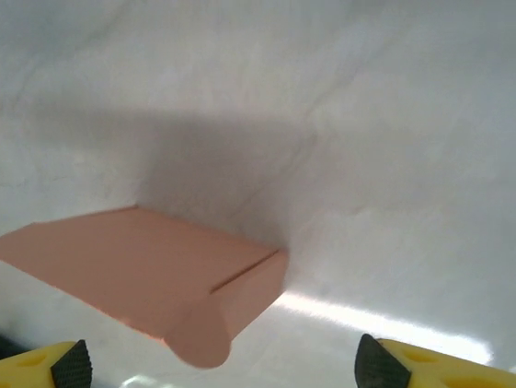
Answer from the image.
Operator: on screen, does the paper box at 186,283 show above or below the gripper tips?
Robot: above
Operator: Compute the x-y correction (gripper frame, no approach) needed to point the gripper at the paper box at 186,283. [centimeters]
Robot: 1.9 cm left, 4.2 cm down
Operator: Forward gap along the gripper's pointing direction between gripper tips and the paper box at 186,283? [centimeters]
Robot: 9.1 cm
